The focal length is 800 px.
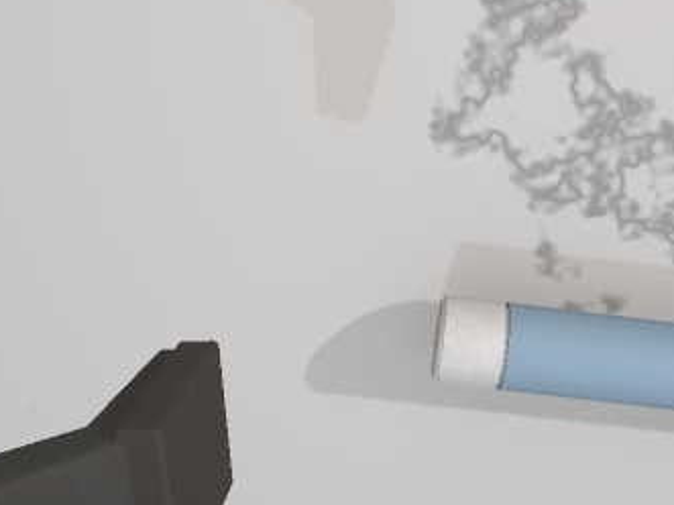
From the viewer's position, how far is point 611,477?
19.1cm

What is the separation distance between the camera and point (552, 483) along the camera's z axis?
0.194m

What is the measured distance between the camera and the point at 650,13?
0.511ft

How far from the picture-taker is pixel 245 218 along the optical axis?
0.181 metres

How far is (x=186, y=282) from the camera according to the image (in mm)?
187

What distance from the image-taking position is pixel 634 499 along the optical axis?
0.193m

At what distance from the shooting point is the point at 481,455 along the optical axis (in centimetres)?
19.3
